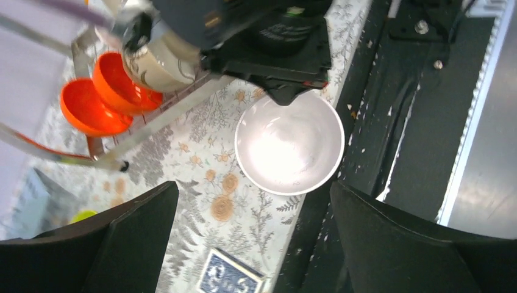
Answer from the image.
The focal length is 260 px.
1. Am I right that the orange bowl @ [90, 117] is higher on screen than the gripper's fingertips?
yes
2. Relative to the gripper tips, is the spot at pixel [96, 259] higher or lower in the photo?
lower
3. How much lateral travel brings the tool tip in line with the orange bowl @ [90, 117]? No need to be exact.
left by 11 inches
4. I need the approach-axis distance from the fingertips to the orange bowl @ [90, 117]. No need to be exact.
roughly 9 inches
